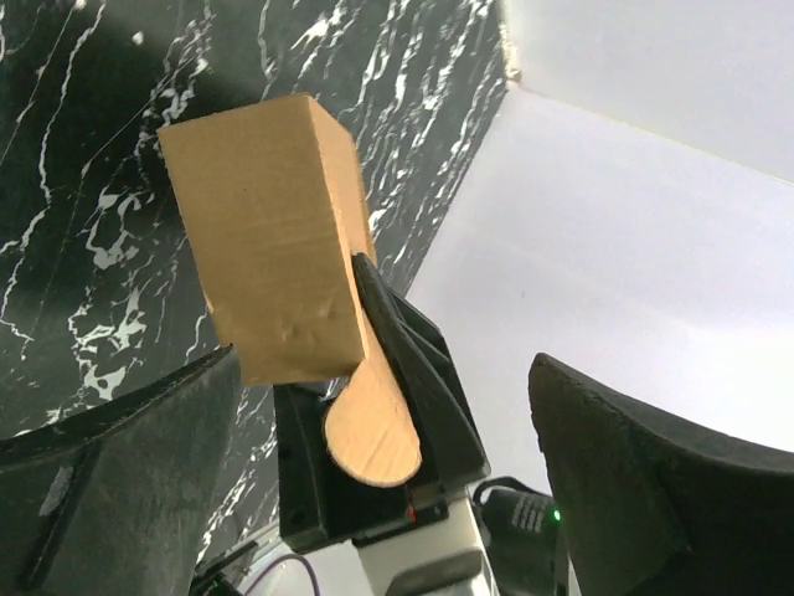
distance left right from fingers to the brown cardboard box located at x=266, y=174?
Looks like 1.5 in left.
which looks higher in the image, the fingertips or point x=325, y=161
Point x=325, y=161 is higher in the image.
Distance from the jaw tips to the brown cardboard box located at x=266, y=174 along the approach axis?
Still 1.9 in.
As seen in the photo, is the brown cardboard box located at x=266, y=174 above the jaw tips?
Yes.
